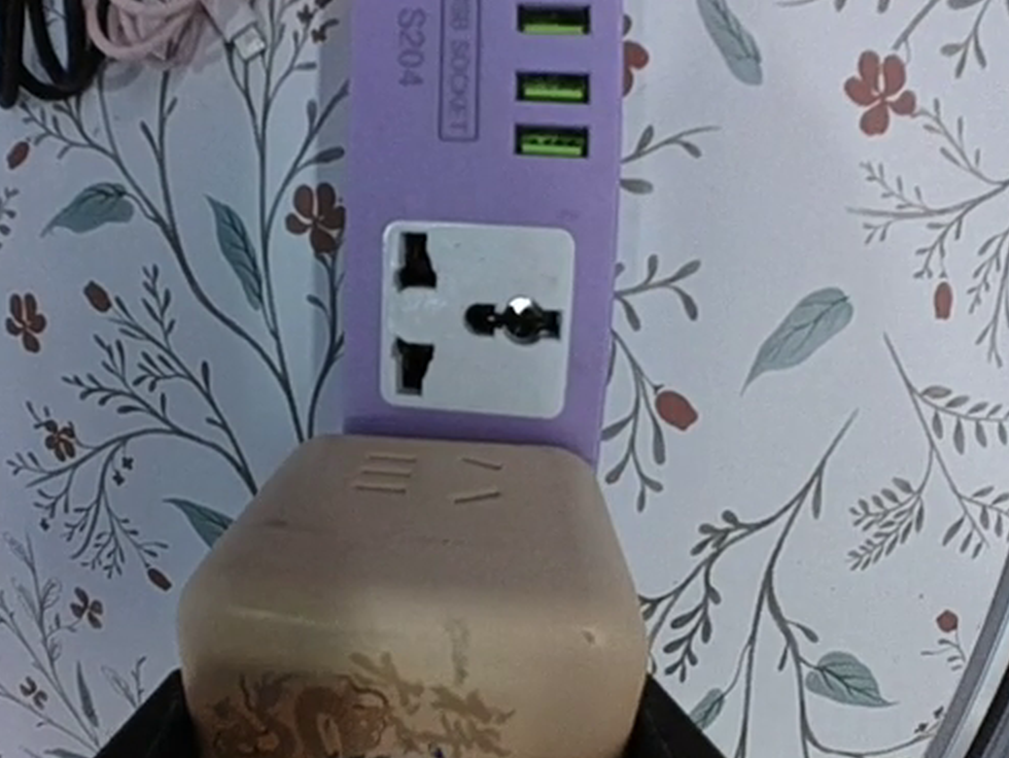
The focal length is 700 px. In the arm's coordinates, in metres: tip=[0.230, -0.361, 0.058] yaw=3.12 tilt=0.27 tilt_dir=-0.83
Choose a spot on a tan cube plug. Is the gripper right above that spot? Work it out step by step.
Tan cube plug: at (410, 666)
Where the gripper would land: (406, 709)
Gap right in the picture: about 0.004 m
Gap up in the picture: about 0.023 m
Picture right, in the arm's axes = (cos(yaw), sin(yaw)) = (cos(3.12), sin(3.12)) = (-1.000, 0.022)
Picture up, in the arm's axes = (-sin(yaw), cos(yaw)) = (-0.022, -1.000)
Move = gap right * picture right + gap up * picture up = 0.004 * (-1.000, 0.022) + 0.023 * (-0.022, -1.000) = (-0.005, -0.023) m
Target = tip + move = (0.230, -0.361) + (-0.005, -0.023) = (0.225, -0.384) m
Length of the move = sqrt((-0.005)^2 + (-0.023)^2) = 0.024 m
Lined up (within 0.02 m)? 0.024 >= 0.02, so no
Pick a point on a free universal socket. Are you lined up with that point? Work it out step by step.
Free universal socket: at (472, 320)
Where the gripper would land: (406, 709)
Gap right in the picture: about 0.003 m
Gap up in the picture: about 0.048 m
Picture right, in the arm's axes = (cos(yaw), sin(yaw)) = (cos(3.12), sin(3.12)) = (-1.000, 0.022)
Picture up, in the arm's axes = (-sin(yaw), cos(yaw)) = (-0.022, -1.000)
Move = gap right * picture right + gap up * picture up = 0.003 * (-1.000, 0.022) + 0.048 * (-0.022, -1.000) = (-0.004, -0.048) m
Target = tip + move = (0.230, -0.361) + (-0.004, -0.048) = (0.226, -0.409) m
Length of the move = sqrt((-0.004)^2 + (-0.048)^2) = 0.048 m
Lined up (within 0.02 m)? 0.048 >= 0.02, so no
